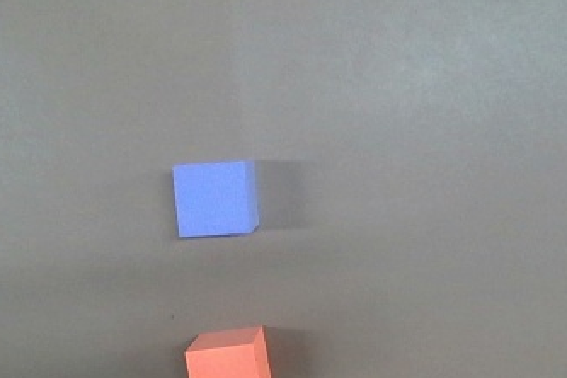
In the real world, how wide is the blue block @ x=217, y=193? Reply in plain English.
Probably around 6.7 cm.

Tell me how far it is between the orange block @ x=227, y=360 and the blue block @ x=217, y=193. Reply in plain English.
Straight line: 14.5 cm.

